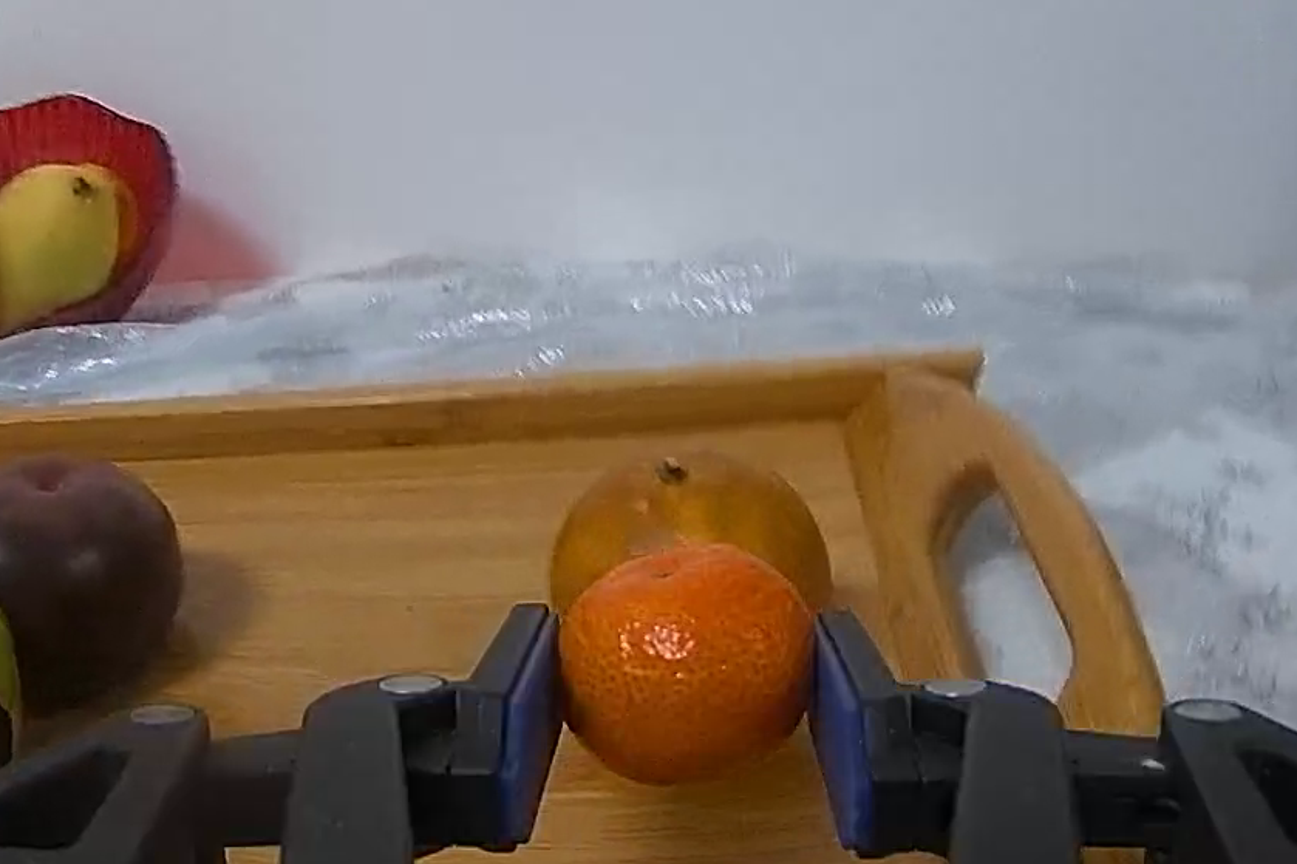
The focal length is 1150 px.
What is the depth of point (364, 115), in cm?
64.6
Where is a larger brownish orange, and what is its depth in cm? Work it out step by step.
Location: (702, 493)
Edge pixels: (560, 531), (818, 529)
Size in pixels = sqrt((818 - 560)**2 + (531 - 529)**2) = 258 px
Physical size ~ 4.8 cm
Depth = focal length * physical size / size in pixels = 1150 * 4.8 / 258 = 21.4 cm
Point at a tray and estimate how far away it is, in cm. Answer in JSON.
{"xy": [368, 529], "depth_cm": 29.1}
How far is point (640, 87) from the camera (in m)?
0.63
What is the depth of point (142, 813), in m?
0.07
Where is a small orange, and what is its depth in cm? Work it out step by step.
Location: (685, 654)
Edge pixels: (565, 678), (812, 646)
Size in pixels = sqrt((812 - 565)**2 + (678 - 646)**2) = 249 px
Physical size ~ 2.9 cm
Depth = focal length * physical size / size in pixels = 1150 * 2.9 / 249 = 13.4 cm
